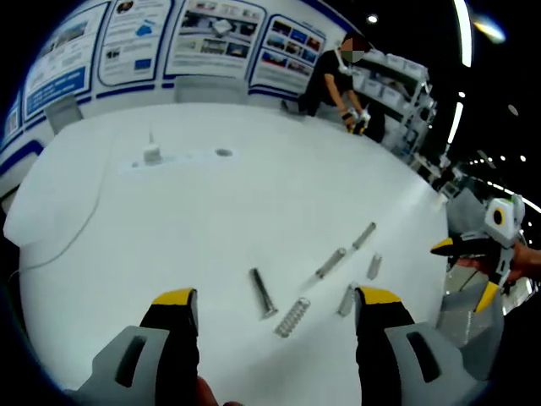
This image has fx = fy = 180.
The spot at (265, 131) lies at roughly 0.613 m from the camera.
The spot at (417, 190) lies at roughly 0.774 m from the camera.
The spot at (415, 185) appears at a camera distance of 0.839 m.
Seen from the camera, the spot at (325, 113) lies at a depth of 1.390 m.
